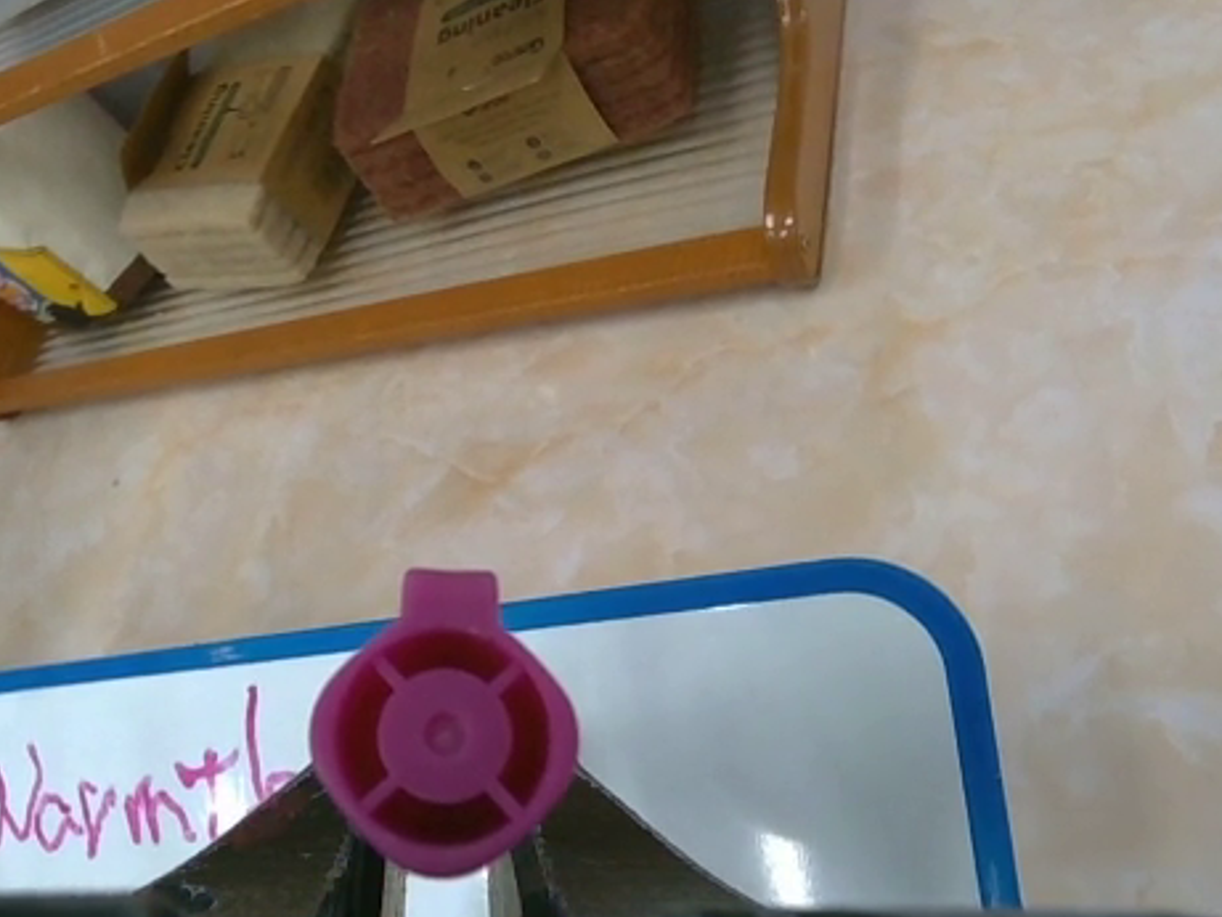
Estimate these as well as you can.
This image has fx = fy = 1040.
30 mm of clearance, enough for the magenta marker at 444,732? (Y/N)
Y

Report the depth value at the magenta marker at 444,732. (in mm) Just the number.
75

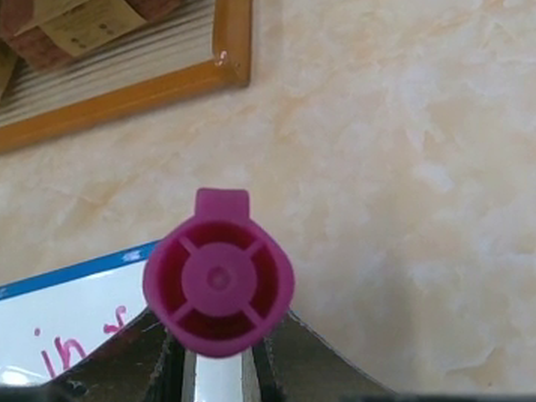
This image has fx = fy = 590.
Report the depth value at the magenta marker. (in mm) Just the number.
73

